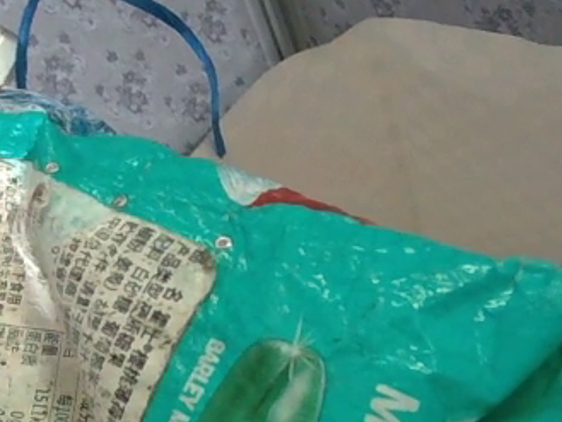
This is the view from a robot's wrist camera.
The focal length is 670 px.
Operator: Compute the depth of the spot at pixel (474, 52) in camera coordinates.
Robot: Around 30 cm.
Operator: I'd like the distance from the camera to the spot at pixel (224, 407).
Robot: Around 7 cm.
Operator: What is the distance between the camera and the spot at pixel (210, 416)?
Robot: Around 7 cm.
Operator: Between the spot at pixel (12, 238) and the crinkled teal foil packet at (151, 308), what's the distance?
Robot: Around 3 cm.
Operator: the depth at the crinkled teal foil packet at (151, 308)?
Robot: Around 7 cm.
